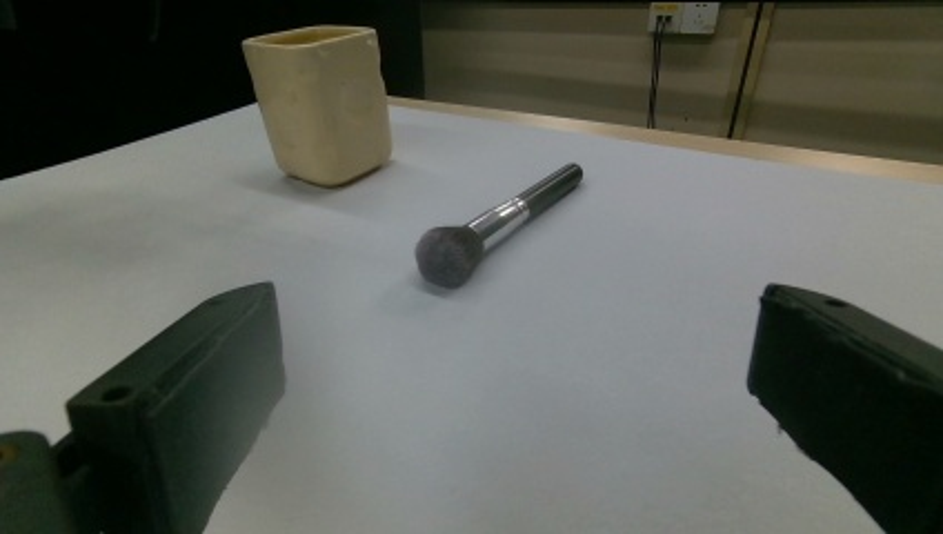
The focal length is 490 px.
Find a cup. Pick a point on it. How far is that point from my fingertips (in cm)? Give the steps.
Where the fingertips would meet: at (509, 294), depth ≈ 11.2 cm
Cup: at (323, 105), depth ≈ 35.1 cm
Ahead = object depth - fingertip depth = 35.1 - 11.2 = 23.9 cm
Right of the fingertips ≈ -11.6 cm
Down from the fingertips ≈ -12.3 cm
Distance = sqrt(ahead^2 + right^2 + down^2) = sqrt(23.9^2 + (-11.6)^2 + (-12.3)^2) = 29.3 cm
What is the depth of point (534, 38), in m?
1.510
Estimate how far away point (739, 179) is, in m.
0.356
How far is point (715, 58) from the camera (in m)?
1.288
